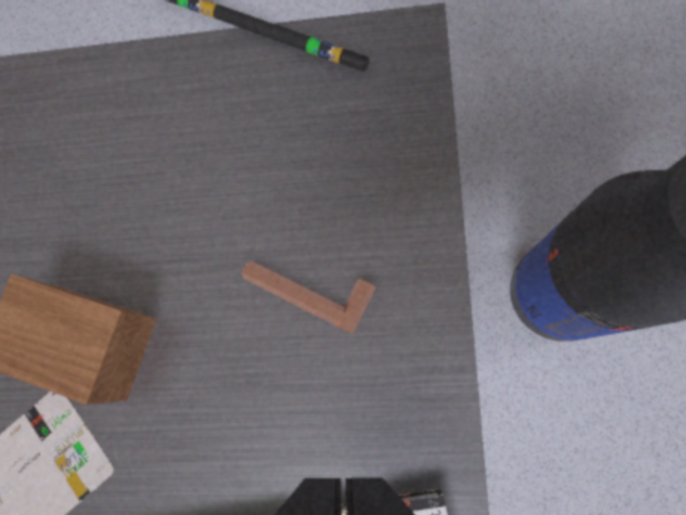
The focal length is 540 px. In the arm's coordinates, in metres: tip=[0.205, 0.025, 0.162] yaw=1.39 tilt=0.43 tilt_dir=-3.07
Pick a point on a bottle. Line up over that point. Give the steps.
Bottle: pixel (662, 241)
Going straight down, the gripper lands at: (375, 428)
Error right in the picture ≈ 0.076 m
Error up in the picture ≈ 0.056 m
Picture right, in the arm's axes = (cos(yaw), sin(yaw)) = (cos(1.39), sin(1.39)) = (0.180, 0.984)
Picture up, in the arm's axes = (-sin(yaw), cos(yaw)) = (-0.984, 0.180)
Move = error right × picture right + error up × picture up = 0.076 × (0.180, 0.984) + 0.056 × (-0.984, 0.180) = (-0.041, 0.085) m
Goal = tip + move = (0.205, 0.025) + (-0.041, 0.085) = (0.164, 0.110) m
Length of the move = √((-0.041)² + 0.085²) = 0.094 m
Lined up already (within 0.02 m)? 0.094 ≥ 0.02, so no
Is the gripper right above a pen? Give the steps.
Pen: pixel (277, 33)
Going straight down, the gripper lands at: (375, 428)
Error right in the picture ≈ -0.046 m
Error up in the picture ≈ 0.207 m
Picture right, in the arm's axes = (cos(yaw), sin(yaw)) = (cos(1.39), sin(1.39)) = (0.180, 0.984)
Picture up, in the arm's axes = (-sin(yaw), cos(yaw)) = (-0.984, 0.180)
Move = error right × picture right + error up × picture up = -0.046 × (0.180, 0.984) + 0.207 × (-0.984, 0.180) = (-0.212, -0.008) m
Goal = tip + move = (0.205, 0.025) + (-0.212, -0.008) = (-0.007, 0.017) m
Length of the move = √((-0.212)² + (-0.008)²) = 0.212 m
Lined up (within 0.02 m)? 0.212 ≥ 0.02, so no
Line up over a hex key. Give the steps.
Hex key: pixel (313, 299)
Going straight down, the gripper lands at: (375, 428)
Error right in the picture ≈ -0.027 m
Error up in the picture ≈ 0.061 m
Picture right, in the arm's axes = (cos(yaw), sin(yaw)) = (cos(1.39), sin(1.39)) = (0.180, 0.984)
Picture up, in the arm's axes = (-sin(yaw), cos(yaw)) = (-0.984, 0.180)
Move = error right × picture right + error up × picture up = -0.027 × (0.180, 0.984) + 0.061 × (-0.984, 0.180) = (-0.065, -0.016) m
Goal = tip + move = (0.205, 0.025) + (-0.065, -0.016) = (0.140, 0.009) m
Length of the move = √((-0.065)² + (-0.016)²) = 0.067 m
Lined up already (within 0.02 m)? 0.067 ≥ 0.02, so no
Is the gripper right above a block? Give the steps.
Block: pixel (66, 341)
Going straight down, the gripper lands at: (375, 428)
Error right in the picture ≈ -0.136 m
Error up in the picture ≈ 0.042 m
Picture right, in the arm's axes = (cos(yaw), sin(yaw)) = (cos(1.39), sin(1.39)) = (0.180, 0.984)
Picture up, in the arm's axes = (-sin(yaw), cos(yaw)) = (-0.984, 0.180)
Move = error right × picture right + error up × picture up = -0.136 × (0.180, 0.984) + 0.042 × (-0.984, 0.180) = (-0.066, -0.126) m
Goal = tip + move = (0.205, 0.025) + (-0.066, -0.126) = (0.139, -0.101) m
Length of the move = √((-0.066)² + (-0.126)²) = 0.142 m
Lined up (within 0.02 m)? 0.142 ≥ 0.02, so no
